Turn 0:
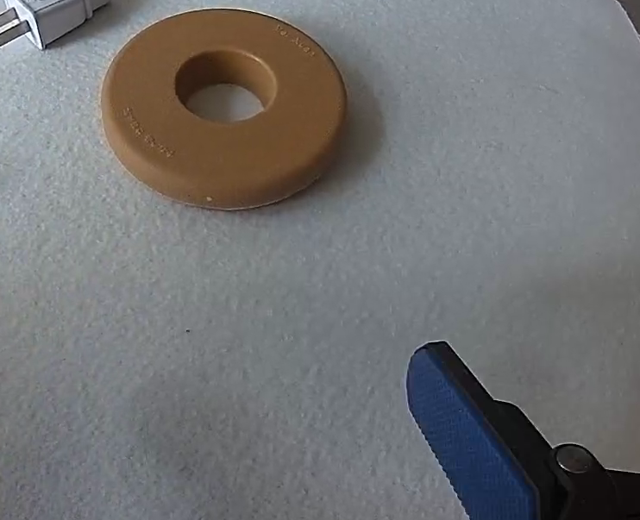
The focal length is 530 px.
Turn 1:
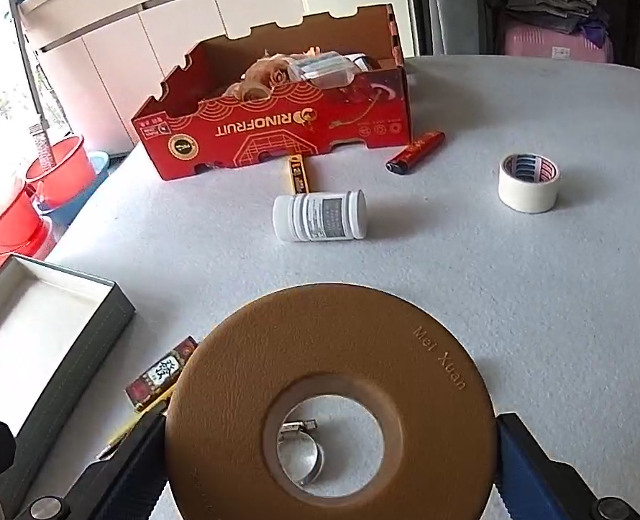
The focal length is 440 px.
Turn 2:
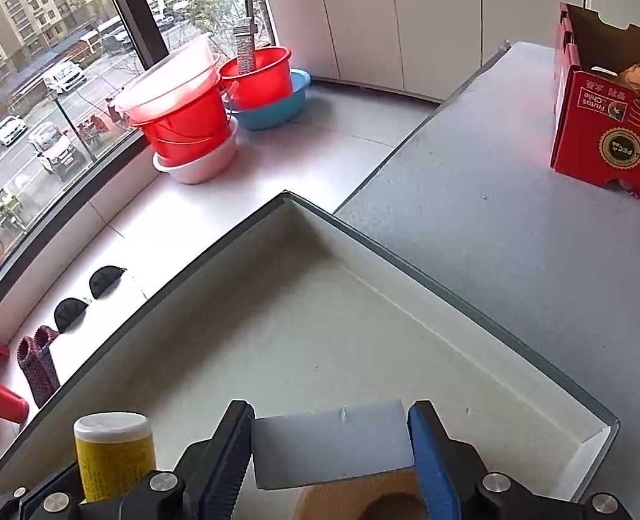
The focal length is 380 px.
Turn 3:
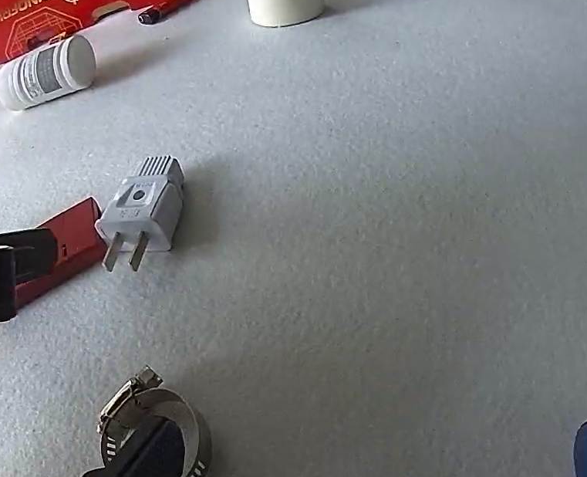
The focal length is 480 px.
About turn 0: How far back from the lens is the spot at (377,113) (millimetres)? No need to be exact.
197 mm
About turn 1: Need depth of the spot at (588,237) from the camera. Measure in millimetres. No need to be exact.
310 mm
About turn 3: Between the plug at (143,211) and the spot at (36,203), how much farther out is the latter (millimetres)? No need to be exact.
51 mm
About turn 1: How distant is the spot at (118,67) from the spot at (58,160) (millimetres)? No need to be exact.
456 mm
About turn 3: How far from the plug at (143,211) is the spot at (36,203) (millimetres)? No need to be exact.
98 mm
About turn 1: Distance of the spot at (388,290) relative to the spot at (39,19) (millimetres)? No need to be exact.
1711 mm
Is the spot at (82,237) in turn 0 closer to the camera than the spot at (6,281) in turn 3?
no
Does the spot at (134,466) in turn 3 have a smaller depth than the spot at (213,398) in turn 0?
yes
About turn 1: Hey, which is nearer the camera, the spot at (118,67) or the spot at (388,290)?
the spot at (388,290)
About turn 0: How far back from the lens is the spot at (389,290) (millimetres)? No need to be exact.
167 mm
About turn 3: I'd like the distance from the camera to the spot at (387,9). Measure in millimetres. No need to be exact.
299 mm
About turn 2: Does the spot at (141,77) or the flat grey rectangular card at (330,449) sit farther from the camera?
the spot at (141,77)
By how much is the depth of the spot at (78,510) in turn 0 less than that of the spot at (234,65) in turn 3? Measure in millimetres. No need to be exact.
157 mm
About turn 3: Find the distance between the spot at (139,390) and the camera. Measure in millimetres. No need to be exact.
144 mm
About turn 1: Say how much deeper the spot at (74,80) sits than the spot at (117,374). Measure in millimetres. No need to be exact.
1127 mm
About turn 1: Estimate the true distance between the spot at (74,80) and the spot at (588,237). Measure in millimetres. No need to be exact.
1773 mm
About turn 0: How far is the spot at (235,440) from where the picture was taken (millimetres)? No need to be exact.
140 mm
